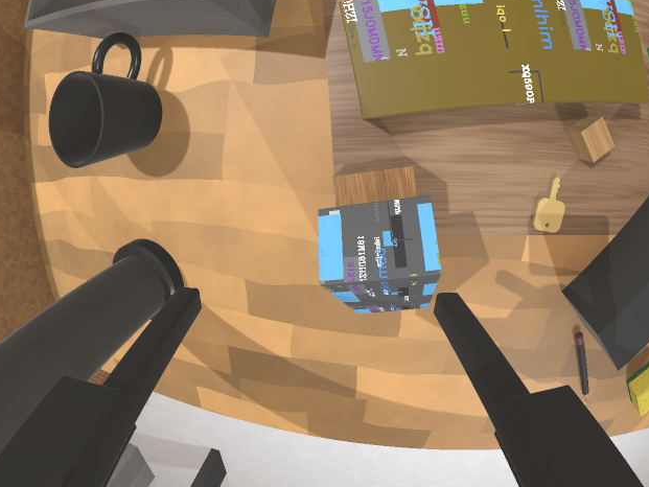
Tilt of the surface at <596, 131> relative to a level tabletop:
0 deg
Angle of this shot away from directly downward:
23 deg
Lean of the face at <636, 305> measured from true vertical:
89 deg
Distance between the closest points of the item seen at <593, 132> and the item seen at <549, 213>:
0.026 metres
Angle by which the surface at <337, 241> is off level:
39 deg
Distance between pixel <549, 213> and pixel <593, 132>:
0.077 metres
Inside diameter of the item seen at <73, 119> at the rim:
0.073 metres
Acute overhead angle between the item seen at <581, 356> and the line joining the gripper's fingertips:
57 deg
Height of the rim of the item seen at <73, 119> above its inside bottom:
0.074 metres
